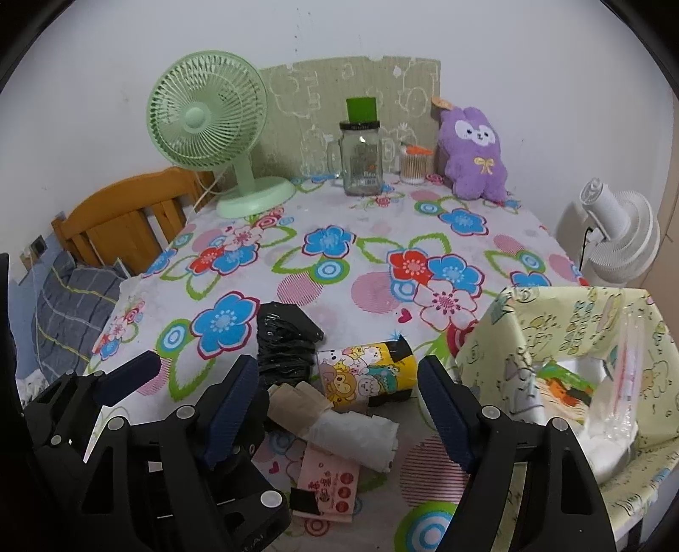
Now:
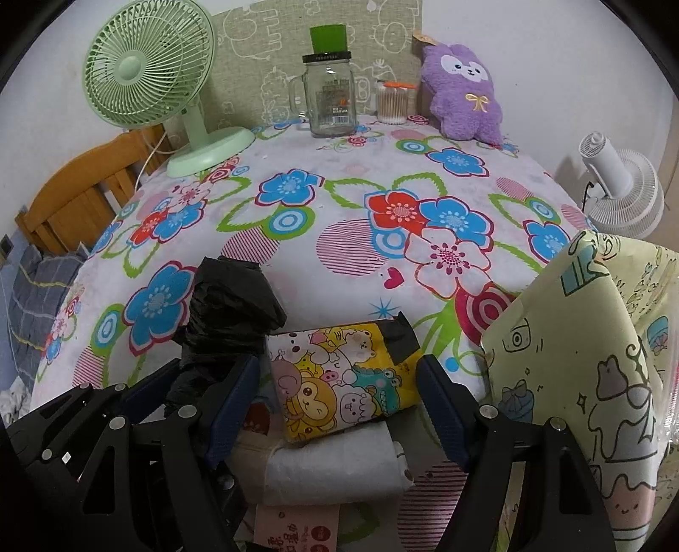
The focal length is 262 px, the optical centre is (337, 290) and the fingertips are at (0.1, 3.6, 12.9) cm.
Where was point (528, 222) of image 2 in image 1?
[515, 273]
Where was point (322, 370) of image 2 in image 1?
[349, 368]
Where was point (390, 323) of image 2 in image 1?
[395, 343]
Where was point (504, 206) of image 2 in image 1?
[496, 260]
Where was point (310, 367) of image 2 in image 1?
[342, 367]
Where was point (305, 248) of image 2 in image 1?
[342, 292]
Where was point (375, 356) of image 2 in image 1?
[382, 359]
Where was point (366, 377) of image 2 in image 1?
[375, 370]
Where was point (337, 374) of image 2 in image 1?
[358, 370]
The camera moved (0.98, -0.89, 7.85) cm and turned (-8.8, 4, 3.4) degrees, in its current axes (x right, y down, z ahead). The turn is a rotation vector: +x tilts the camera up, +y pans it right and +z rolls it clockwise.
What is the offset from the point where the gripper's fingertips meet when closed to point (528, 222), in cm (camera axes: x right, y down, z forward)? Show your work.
In image 1: (515, 273)
Lens distortion: too large to triangulate
Depth ~ 20.8 cm
Right of the camera ~ 19.6 cm
Down from the camera ~ -7.0 cm
From the fingertips = (right, down, depth) - fingertips = (19.6, -7.0, 20.8) - (0.1, 3.6, 12.9) = (19.5, -10.6, 7.9) cm
Between the fingers? no
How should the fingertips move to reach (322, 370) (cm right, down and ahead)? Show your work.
In image 1: (349, 368)
Lens distortion: small
Without the rotation = (349, 368) rotated by (8.8, -4, -3.4) degrees = (334, 325)
Disparity in y = 325 - 370 = -45 px
Pixels from centre = 325 - 290 = 35 px
Depth = (focal length * move down - pixels from centre * move ahead) / disparity = (262 * (-0.89) - 35 * 7.85) / (-45) = (-233.18 - 274.75) / (-45) = -507.93 / (-45) = 11.3 cm
Right of the camera = (x - centre x) * depth / focal length = (322 - 337) * 11.3 / 262 = -0.6 cm
Down from the camera = (y - centre y) * depth / focal length = (370 - 290) * 11.3 / 262 = 3.5 cm
From the fingertips = (right, down, depth) - fingertips = (-0.6, 3.5, 11.3) - (0.1, 3.6, 12.9) = (-0.7, -0.1, -1.6) cm
Between the fingers? yes
